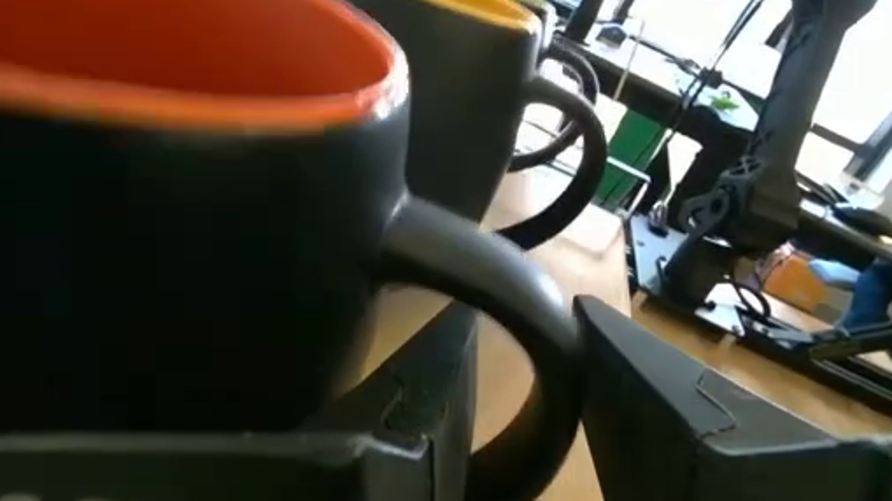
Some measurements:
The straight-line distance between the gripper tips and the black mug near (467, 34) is 8.0 centimetres.
